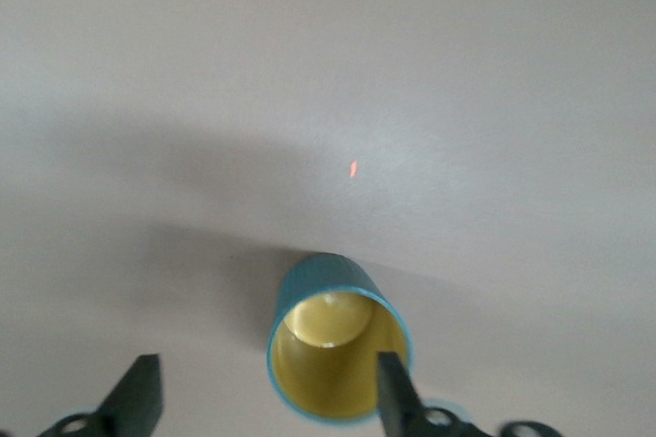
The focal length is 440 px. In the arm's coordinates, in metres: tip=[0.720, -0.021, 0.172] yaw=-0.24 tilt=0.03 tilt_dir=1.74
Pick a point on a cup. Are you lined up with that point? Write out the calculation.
Cup: pixel (333, 324)
Where the gripper would land: (284, 268)
Offset right in the picture ≈ 0.036 m
Offset up in the picture ≈ -0.043 m
Picture right, in the arm's axes = (cos(yaw), sin(yaw)) = (cos(-0.24), sin(-0.24)) = (0.971, -0.238)
Picture up, in the arm's axes = (-sin(yaw), cos(yaw)) = (0.238, 0.971)
Move = offset right × picture right + offset up × picture up = 0.036 × (0.971, -0.238) + (-0.043) × (0.238, 0.971) = (0.025, -0.050) m
Goal = tip + move = (0.720, -0.021) + (0.025, -0.050) = (0.745, -0.071) m
Distance to move = √(0.025² + (-0.050)²) = 0.056 m
Lined up (within 0.02 m)? 0.056 ≥ 0.02, so no
